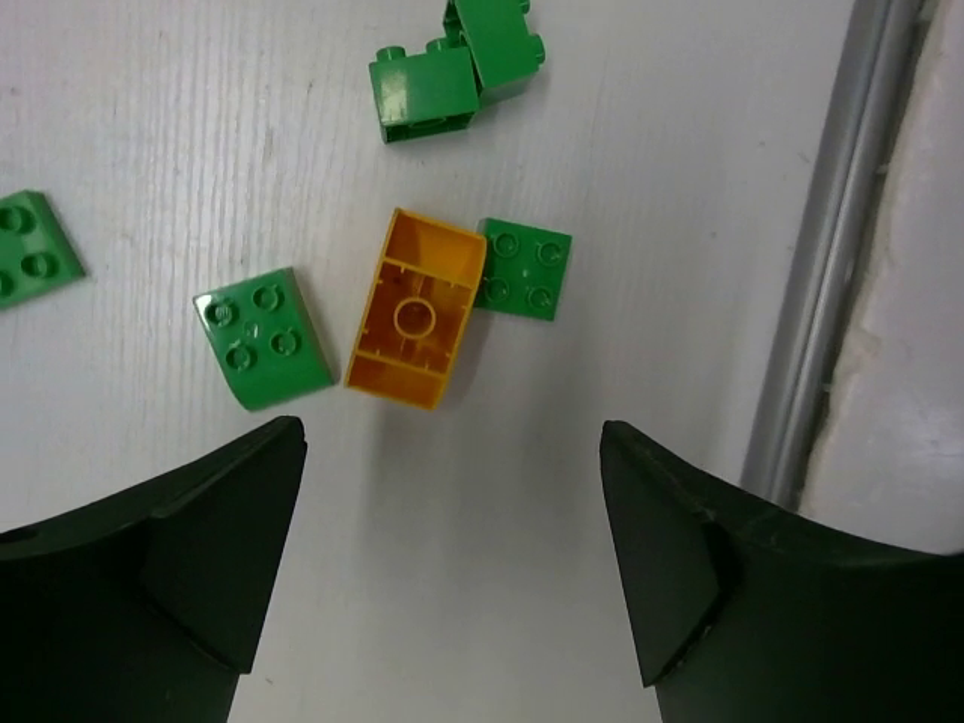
Query: What is the current distance between the fingertips and the yellow lego at (x=427, y=282)? Round it.
Result: Roughly 2 inches.
Query: Lateral offset direction of the green brick at (x=256, y=320) relative to the TCP: left or right?
Result: Left.
Query: In the approach direction, what's the distance between the fingertips and the green brick at (x=256, y=320)? Round it.
Result: Roughly 2 inches.
